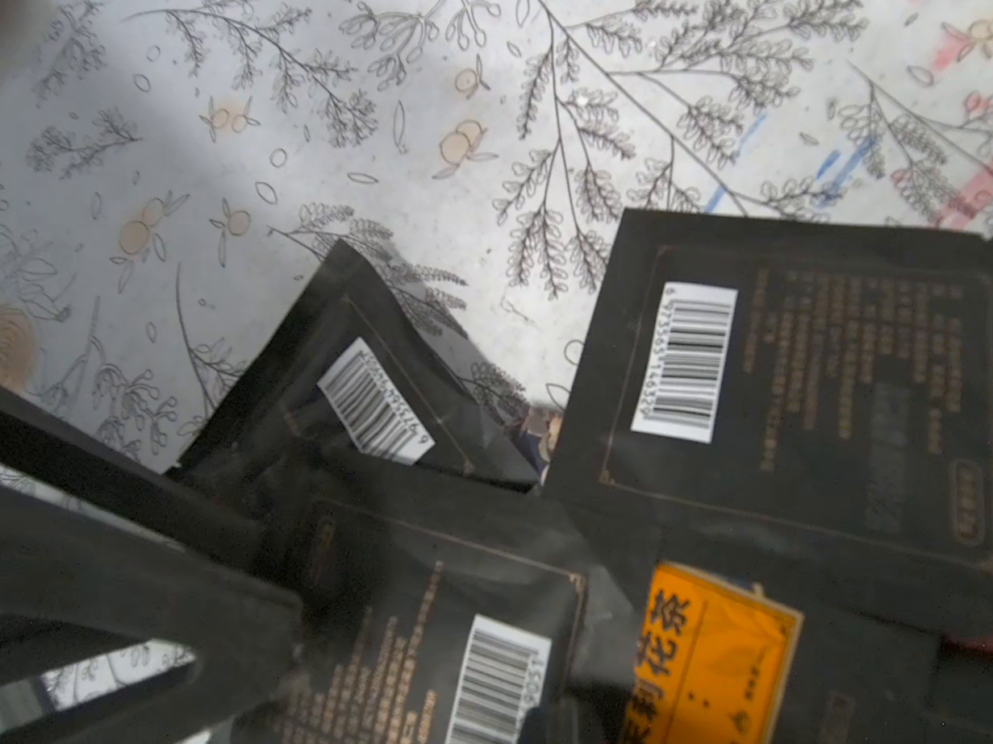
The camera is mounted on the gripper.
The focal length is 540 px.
1. Measure the black barcode-labelled sachet at (682, 386) for me, longest side.
A) 17 mm
B) 35 mm
B) 35 mm
2. The black barcode-labelled sachet at (682, 386) width?
16 mm
